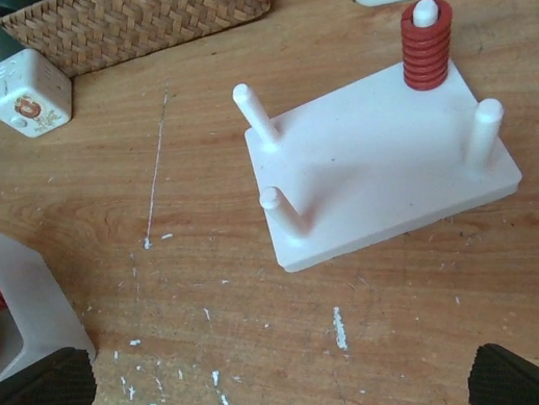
Should the hand be moved left or right to match up with the large red spring @ (425,45)?

Right

After a 30 cm push forward along its pointing axis, is the end effector still shy of the large red spring @ (425,45)? Return a boolean.

False

Could you estimate how far the white block @ (29,93) is from the fingertips of the gripper?

40.2 cm

What is the vertical displacement of the large red spring @ (425,45) from the gripper axis in the tool frame?

6.0 cm up

